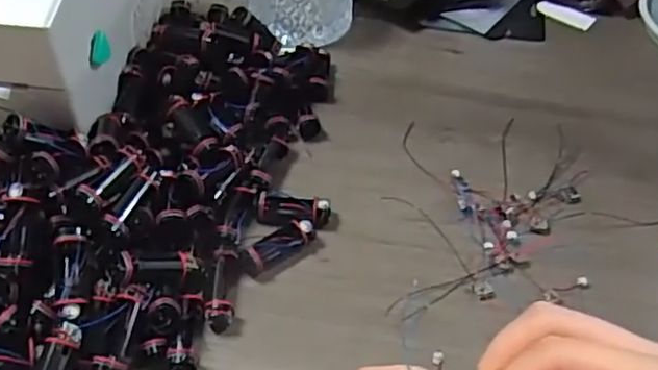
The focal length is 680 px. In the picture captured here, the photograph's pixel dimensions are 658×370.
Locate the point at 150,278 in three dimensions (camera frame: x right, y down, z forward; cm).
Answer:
(-9.8, 5.1, 36.9)

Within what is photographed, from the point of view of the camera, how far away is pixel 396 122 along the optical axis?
50.9cm

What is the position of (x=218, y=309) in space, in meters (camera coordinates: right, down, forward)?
(-0.063, 0.070, 0.385)

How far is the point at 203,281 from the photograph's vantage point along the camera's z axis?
1.296 feet

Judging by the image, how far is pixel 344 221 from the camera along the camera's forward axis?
44.2 centimetres

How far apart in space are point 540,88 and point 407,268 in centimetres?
21.2

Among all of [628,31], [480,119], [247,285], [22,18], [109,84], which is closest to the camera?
[22,18]

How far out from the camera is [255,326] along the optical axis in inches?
15.40

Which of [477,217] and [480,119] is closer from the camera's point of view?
[477,217]

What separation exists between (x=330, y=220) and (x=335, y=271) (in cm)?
3.8

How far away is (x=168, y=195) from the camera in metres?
0.400

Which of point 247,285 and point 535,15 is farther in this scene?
point 535,15

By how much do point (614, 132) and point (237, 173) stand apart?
0.280 m

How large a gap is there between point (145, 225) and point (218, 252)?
0.156 feet

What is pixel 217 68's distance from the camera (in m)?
0.484

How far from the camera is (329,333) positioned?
0.391 meters

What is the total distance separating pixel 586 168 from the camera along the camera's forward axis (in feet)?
1.591

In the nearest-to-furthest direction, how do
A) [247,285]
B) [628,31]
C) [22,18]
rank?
[22,18], [247,285], [628,31]

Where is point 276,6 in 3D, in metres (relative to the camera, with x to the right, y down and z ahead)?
(-0.043, -0.145, 0.542)

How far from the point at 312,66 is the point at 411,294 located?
20.3 centimetres

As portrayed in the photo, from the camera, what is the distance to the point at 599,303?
414mm

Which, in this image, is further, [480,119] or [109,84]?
[480,119]

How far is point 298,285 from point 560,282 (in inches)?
6.22
